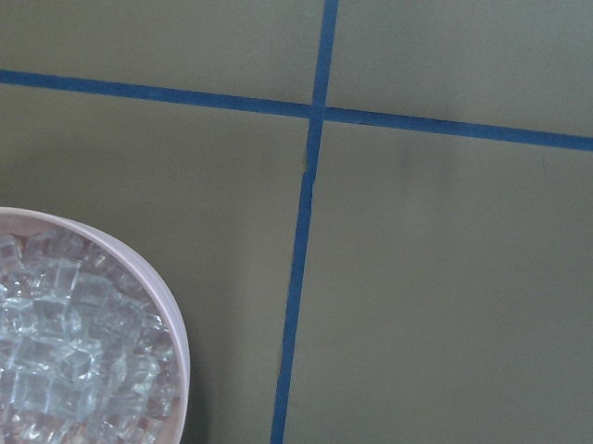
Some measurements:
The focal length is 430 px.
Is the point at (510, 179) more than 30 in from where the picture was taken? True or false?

False

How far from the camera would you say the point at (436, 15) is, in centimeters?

Approx. 31.3 cm

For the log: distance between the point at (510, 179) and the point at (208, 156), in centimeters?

Approx. 22.7 cm

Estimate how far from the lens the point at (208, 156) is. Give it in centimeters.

Approx. 32.1 cm

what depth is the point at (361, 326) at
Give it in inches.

Approx. 13.0 in

